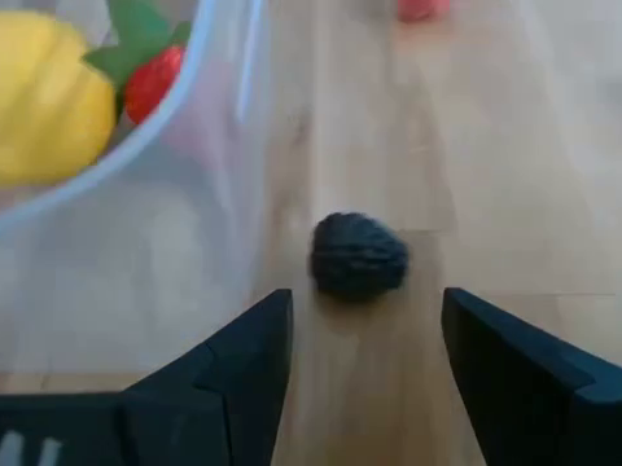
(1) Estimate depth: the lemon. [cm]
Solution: Approximately 10.7 centimetres
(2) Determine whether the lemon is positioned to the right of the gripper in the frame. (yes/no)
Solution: No
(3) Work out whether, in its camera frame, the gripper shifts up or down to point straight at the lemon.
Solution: Up
